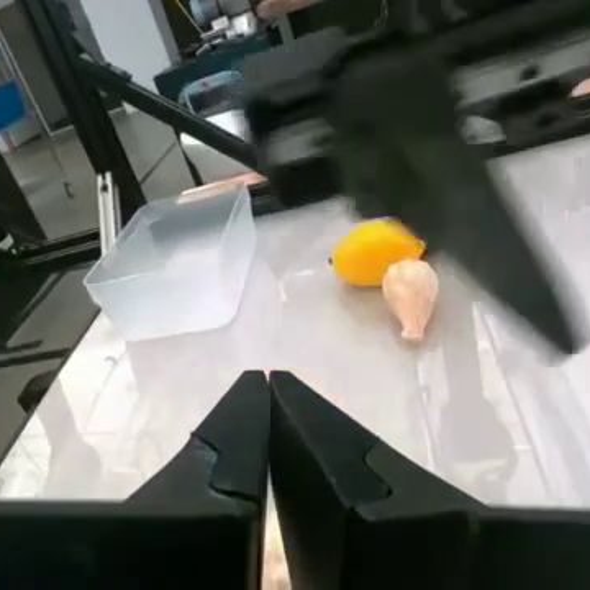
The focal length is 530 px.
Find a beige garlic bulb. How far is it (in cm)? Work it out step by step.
Position in the image: (408, 284)
Edges: (399, 320), (419, 261)
Apparent size = √((419 − 399)² + (320 − 261)²) = 62 px
Real size ≈ 4.5 cm
Distance = focal length × real size / apparent size = 530 × 4.5 / 62 = 38.5 cm
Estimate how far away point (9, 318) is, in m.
2.681
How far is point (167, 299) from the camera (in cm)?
44.3
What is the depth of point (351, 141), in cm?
14.8
